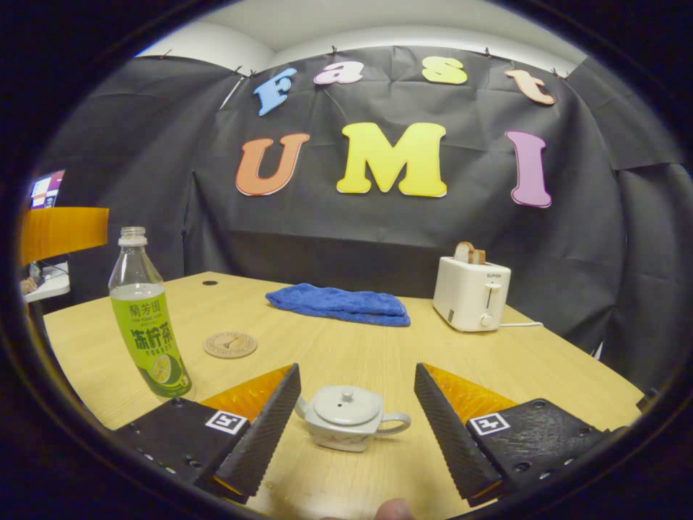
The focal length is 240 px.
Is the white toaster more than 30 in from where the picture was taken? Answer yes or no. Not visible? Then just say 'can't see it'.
no

